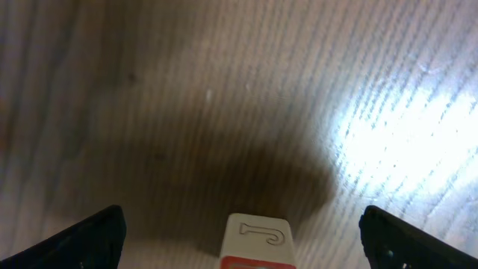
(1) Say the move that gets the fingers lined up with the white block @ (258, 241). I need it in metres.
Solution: The move is 0.008 m right and 0.011 m down.
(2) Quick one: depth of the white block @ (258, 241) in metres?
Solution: Close to 0.100 m.
